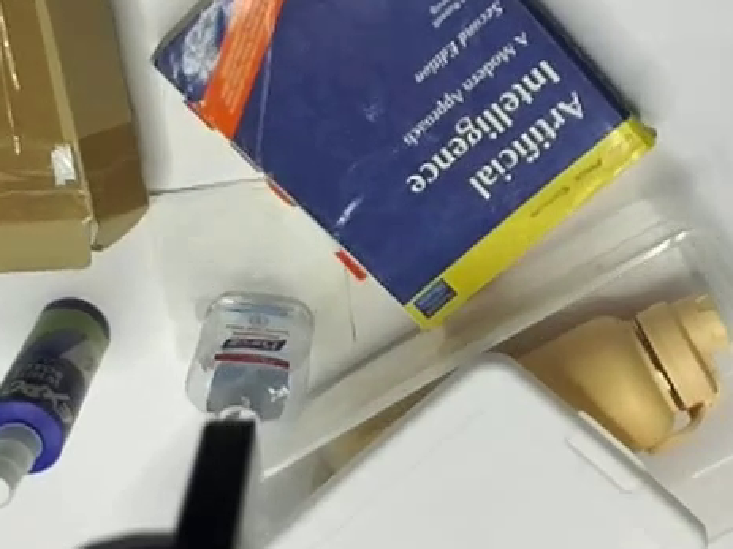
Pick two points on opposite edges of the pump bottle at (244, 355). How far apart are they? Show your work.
Actual span ≈ 7.0 cm
Opposite edges: (197, 349), (307, 363)
Span in pixels = √((307 − 197)² + (363 − 349)²) = 111 px
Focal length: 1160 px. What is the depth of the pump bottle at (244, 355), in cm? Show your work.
Depth = focal length × actual span / span in pixels = 1160 × 7.0 / 111 = 73.2 cm
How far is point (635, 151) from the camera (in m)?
0.700
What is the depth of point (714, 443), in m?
0.789
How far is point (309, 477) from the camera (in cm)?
78.0
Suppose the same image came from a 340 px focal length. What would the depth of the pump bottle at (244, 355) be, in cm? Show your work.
Depth = focal length × actual span / span in pixels = 340 × 7.0 / 111 = 21.4 cm
